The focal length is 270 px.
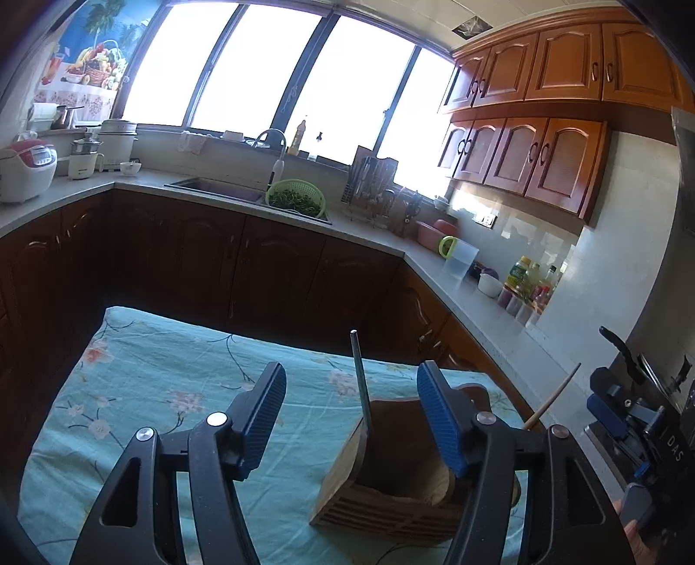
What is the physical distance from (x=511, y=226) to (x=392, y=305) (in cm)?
81.9

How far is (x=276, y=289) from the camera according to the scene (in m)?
1.167

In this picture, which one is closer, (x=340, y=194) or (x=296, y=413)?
(x=296, y=413)

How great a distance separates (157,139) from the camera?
110.6cm

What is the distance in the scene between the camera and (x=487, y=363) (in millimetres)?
614

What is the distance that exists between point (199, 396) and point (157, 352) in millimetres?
95

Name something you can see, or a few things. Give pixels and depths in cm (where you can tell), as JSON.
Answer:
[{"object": "thin metal utensil", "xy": [362, 387]}, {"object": "flowery blue cloth", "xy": [165, 391], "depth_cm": 25.3}, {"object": "wooden holder", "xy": [391, 487]}, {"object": "wooden stick", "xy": [549, 400]}]

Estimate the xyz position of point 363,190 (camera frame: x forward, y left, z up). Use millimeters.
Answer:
(1374, -61, 582)

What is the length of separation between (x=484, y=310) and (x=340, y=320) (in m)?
0.695

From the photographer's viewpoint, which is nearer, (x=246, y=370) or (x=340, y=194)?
(x=246, y=370)

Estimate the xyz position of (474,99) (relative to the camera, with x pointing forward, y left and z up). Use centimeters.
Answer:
(104.6, -66.9, 108.0)

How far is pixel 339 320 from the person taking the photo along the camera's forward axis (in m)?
1.306

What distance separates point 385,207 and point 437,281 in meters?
0.688

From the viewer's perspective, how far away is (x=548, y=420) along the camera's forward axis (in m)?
0.395

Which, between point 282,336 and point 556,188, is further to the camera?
point 282,336

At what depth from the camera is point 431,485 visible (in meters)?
0.158

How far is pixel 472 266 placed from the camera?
127.4cm

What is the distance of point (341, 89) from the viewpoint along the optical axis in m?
1.365
